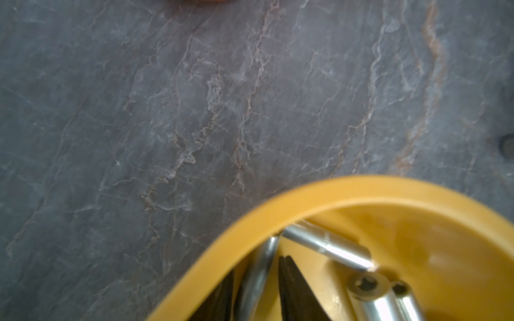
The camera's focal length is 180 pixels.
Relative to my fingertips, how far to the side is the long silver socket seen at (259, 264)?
Right 0.2 centimeters
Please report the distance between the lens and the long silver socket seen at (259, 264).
9.3 centimeters
